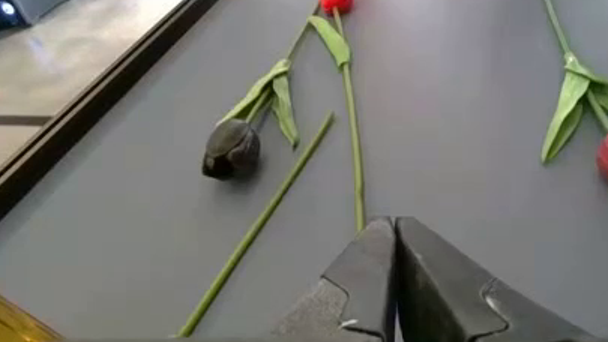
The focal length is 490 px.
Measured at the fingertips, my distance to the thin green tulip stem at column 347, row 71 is 30.5 cm.
